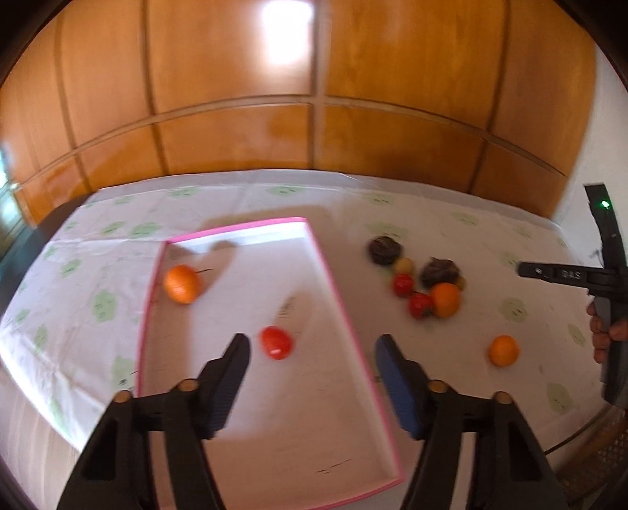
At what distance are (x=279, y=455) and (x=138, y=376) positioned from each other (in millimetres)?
133

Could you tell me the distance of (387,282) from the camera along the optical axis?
278mm

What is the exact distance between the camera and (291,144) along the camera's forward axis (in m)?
0.454

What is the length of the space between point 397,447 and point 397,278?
177mm

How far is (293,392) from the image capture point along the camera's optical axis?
0.608 feet

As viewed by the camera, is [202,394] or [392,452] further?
[392,452]

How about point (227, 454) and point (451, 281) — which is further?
point (451, 281)

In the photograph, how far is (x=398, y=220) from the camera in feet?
1.197

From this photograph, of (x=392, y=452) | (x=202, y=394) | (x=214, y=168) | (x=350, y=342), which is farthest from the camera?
(x=214, y=168)

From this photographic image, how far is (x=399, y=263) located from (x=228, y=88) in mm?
457

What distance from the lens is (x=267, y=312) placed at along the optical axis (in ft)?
0.782

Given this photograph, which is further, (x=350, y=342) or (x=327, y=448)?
(x=350, y=342)

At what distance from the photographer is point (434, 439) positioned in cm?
4.9

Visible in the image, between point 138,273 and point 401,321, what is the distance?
340 millimetres

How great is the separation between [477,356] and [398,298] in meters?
0.117

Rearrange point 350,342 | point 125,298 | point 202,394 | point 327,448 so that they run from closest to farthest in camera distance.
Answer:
point 202,394 → point 327,448 → point 350,342 → point 125,298

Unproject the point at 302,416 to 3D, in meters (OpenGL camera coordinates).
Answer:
(-0.008, -0.116, -0.172)

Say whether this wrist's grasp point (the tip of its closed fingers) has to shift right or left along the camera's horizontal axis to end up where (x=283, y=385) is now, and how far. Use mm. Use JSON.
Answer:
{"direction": "left", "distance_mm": 24}

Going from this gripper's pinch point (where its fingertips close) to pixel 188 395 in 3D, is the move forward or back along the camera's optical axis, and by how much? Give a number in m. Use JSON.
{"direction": "back", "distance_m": 0.066}

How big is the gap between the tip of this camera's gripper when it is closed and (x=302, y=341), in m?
0.093

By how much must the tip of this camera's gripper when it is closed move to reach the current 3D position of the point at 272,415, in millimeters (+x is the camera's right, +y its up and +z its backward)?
(-32, -81, -40)

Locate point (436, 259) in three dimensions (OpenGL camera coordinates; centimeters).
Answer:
(15.7, 1.7, -27.6)

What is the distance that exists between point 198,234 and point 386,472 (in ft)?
1.054

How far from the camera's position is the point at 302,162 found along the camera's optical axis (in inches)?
19.05

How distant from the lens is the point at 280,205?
375mm

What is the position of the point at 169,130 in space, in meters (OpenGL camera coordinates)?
(-0.332, 0.333, -0.414)

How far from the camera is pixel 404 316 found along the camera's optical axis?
0.807 ft
